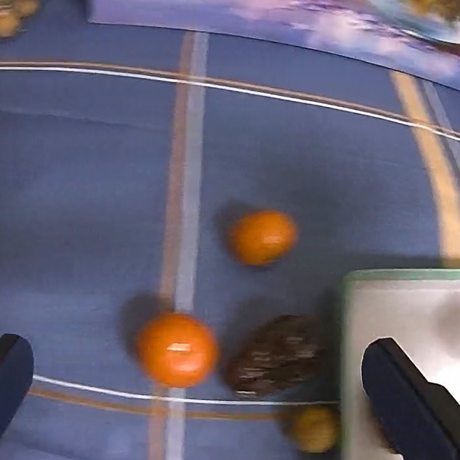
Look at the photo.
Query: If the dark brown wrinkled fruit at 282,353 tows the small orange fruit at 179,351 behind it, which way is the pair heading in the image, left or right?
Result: Right
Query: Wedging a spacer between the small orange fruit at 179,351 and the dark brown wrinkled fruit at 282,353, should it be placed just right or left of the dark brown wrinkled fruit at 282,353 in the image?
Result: Left
